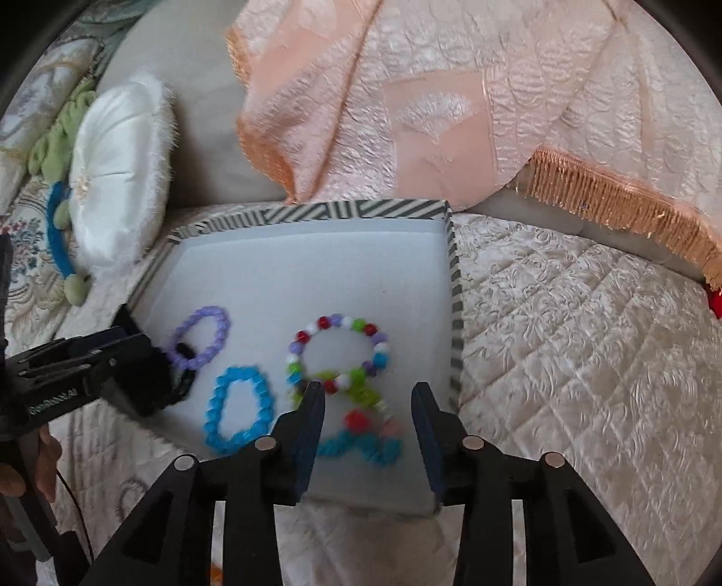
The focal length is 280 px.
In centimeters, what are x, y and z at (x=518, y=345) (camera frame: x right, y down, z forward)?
(10.8, 1.8, 17.3)

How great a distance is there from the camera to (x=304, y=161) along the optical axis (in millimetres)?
272

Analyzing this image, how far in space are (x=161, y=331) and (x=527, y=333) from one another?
33.4cm

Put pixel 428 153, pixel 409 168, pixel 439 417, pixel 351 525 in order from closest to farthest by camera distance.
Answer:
1. pixel 439 417
2. pixel 351 525
3. pixel 428 153
4. pixel 409 168

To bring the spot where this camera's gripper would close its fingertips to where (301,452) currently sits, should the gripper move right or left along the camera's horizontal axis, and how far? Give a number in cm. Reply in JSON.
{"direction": "left", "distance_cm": 2.0}

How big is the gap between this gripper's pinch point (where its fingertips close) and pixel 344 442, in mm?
42

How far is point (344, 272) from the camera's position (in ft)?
0.755

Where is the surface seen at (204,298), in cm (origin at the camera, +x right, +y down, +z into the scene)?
(-16.0, -2.2, 24.6)

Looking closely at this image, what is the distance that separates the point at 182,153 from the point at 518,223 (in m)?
0.515

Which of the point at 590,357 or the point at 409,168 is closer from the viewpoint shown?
the point at 590,357

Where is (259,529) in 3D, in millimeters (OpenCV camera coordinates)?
(-23, 46, 45)

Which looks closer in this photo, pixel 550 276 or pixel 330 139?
pixel 550 276

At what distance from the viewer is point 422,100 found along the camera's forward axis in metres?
0.181

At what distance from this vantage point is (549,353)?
0.164 meters

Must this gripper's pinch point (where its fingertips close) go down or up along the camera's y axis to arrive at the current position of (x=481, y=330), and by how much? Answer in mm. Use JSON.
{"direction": "up", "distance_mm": 29}

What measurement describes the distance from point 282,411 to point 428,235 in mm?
188

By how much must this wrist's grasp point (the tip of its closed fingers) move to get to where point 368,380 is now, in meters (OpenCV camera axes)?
(0.002, 0.002, 0.043)

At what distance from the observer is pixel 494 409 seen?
153 millimetres

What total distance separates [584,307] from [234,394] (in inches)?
11.11

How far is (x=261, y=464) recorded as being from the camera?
0.220ft

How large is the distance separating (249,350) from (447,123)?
9.73 inches

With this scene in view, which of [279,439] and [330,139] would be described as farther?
[330,139]

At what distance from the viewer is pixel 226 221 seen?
0.880ft

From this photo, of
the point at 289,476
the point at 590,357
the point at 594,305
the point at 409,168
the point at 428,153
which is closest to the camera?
the point at 289,476

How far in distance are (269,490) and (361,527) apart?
0.101 metres

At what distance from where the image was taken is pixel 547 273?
0.660 feet

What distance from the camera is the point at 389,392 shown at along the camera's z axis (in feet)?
0.547
